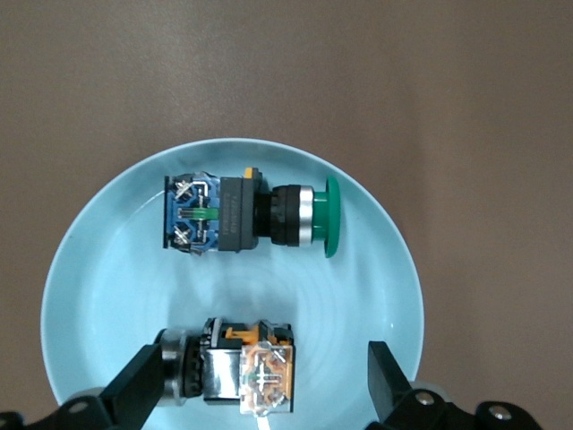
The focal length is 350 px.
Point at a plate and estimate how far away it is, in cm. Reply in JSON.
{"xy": [118, 288], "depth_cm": 18.0}
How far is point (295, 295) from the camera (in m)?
0.185
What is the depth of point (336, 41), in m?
0.179
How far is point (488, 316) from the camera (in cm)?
19.1
